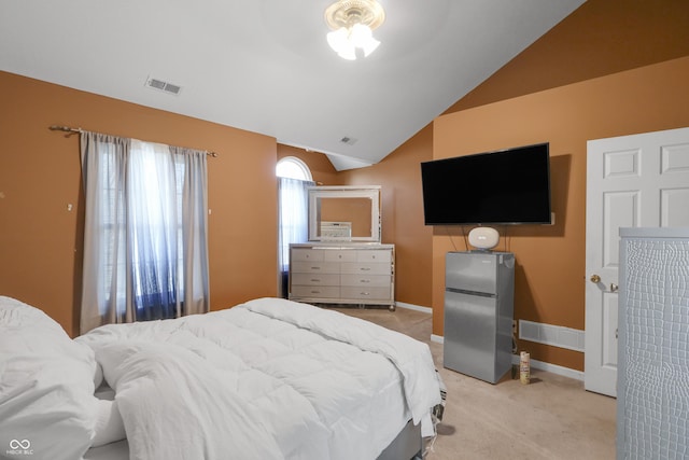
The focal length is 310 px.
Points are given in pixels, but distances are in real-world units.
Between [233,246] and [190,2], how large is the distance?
239 centimetres

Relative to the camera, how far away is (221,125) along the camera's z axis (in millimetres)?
3643

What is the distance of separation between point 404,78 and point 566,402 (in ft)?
11.1

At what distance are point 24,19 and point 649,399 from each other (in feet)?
12.9

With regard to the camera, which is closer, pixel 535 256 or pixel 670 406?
pixel 670 406

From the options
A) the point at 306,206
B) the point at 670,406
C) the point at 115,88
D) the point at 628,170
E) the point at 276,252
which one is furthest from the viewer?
the point at 306,206

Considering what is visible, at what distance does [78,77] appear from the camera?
2.65 meters

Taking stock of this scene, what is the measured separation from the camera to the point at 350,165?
5.79 meters

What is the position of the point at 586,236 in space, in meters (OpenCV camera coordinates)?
(1.96, 0.05, 2.53)

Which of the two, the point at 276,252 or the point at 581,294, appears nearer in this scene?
the point at 581,294

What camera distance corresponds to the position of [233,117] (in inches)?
141

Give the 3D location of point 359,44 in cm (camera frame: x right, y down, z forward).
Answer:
(10, -133, 224)

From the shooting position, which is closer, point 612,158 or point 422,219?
point 612,158

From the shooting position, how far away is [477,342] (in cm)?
265

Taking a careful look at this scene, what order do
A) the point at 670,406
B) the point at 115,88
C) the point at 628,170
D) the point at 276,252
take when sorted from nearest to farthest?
the point at 670,406
the point at 628,170
the point at 115,88
the point at 276,252

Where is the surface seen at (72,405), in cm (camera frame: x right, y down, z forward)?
(-72, 46, 82)

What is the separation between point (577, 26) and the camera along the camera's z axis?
3.21 meters

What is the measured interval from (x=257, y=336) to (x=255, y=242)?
2.32m

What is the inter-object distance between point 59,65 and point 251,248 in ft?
7.86

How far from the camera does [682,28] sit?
2.78 m

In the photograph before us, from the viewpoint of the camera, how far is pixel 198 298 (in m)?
3.39

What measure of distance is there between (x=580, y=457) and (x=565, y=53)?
3.64 meters

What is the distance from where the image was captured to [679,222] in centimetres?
213
